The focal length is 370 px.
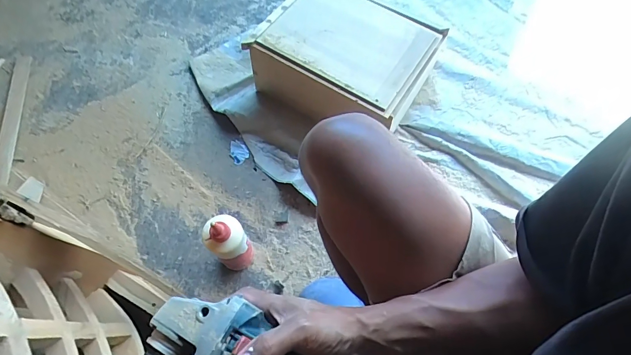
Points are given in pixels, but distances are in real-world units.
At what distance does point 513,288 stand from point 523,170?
0.573 meters

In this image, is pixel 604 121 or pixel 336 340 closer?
pixel 336 340

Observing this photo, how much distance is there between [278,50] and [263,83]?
126mm

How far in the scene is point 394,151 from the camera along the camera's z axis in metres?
0.397

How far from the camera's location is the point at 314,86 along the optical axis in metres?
0.799

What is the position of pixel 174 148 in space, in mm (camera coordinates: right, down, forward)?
(-327, -68, 868)

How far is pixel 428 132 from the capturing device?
883 millimetres

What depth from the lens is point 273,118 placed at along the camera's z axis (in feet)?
2.803

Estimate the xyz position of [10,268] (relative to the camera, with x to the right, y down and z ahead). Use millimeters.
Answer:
(-357, 107, 437)

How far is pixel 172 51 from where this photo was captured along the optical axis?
100.6 centimetres

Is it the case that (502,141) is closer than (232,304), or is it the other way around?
(232,304)

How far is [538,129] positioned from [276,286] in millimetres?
712

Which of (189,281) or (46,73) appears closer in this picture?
(189,281)

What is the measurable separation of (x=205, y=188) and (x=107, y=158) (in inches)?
9.38

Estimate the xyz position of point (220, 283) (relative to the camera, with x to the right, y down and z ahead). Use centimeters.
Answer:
(-18.9, 21.1, 73.7)

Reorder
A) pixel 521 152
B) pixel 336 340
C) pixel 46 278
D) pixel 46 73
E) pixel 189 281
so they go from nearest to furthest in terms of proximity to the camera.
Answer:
pixel 336 340
pixel 46 278
pixel 189 281
pixel 521 152
pixel 46 73

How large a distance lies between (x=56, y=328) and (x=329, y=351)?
1.056ft

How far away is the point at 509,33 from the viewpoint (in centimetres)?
103.8

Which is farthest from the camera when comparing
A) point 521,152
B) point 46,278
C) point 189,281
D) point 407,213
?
point 521,152

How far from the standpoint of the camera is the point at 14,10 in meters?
1.025

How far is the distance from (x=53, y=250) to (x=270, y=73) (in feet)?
1.834

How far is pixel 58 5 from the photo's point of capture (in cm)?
105.1

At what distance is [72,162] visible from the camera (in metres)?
0.844
